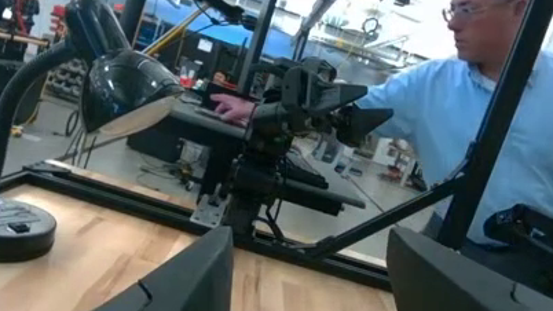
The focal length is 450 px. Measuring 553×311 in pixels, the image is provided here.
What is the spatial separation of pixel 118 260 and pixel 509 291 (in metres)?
0.61

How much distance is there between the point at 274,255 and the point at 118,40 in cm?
43.4

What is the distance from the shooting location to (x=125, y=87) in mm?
525

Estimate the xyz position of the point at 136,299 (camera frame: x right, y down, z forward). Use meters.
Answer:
(-0.021, 0.022, 0.067)

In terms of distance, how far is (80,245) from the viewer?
2.019ft

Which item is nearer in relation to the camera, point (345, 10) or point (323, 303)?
point (323, 303)

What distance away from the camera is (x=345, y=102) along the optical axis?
0.63 metres

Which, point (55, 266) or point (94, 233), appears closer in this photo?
point (55, 266)

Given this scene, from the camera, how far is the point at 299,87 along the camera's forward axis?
0.64 metres

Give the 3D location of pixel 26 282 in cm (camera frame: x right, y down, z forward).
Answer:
(-27.9, 14.2, 48.8)

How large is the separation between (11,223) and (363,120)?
0.50 m

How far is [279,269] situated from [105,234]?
11.21 inches

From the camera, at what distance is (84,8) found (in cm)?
52.9

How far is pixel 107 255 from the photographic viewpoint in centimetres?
61.3

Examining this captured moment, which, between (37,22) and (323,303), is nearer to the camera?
(323,303)

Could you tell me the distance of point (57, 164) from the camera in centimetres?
88.2

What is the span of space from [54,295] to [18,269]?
0.07 m

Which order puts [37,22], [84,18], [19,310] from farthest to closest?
[37,22] → [84,18] → [19,310]

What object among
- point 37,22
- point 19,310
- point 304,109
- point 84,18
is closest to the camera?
point 19,310

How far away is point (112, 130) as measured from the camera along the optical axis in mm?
537

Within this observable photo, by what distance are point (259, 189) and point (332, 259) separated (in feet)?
0.69

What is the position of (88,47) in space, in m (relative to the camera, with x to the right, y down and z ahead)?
(-0.224, -0.129, 0.530)

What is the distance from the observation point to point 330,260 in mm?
800
